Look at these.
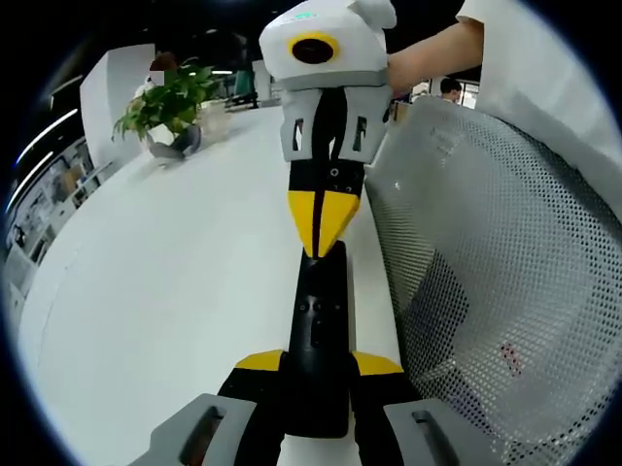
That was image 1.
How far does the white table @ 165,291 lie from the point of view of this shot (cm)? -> 15.6
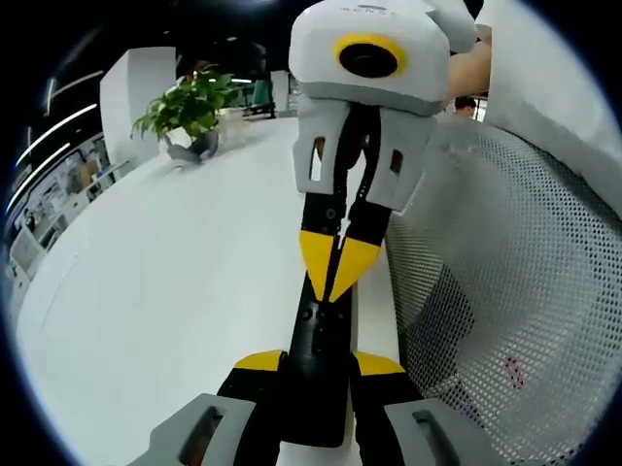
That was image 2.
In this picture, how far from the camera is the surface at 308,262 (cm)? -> 12.3
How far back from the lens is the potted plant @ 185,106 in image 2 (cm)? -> 39.5
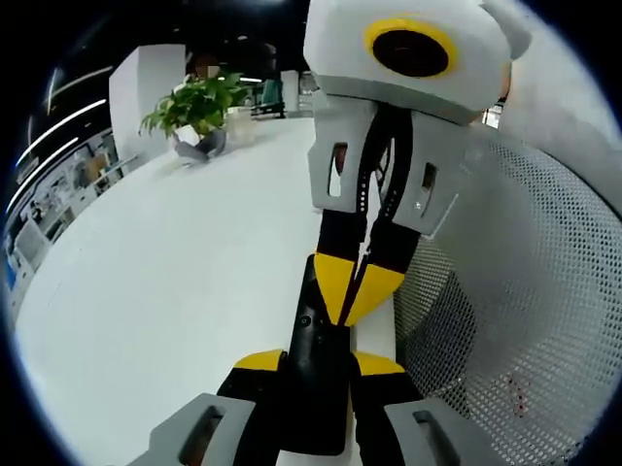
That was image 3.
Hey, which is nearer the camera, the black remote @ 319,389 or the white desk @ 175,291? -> black remote
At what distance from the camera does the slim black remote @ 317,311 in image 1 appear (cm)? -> 13.2
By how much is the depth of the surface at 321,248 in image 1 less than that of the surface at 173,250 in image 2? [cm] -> 6.3
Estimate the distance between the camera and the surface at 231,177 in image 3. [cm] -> 37.4
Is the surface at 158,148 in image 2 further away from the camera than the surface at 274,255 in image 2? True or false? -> true
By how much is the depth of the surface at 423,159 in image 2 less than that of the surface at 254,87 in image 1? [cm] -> 118.3
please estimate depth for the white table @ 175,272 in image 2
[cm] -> 18.0
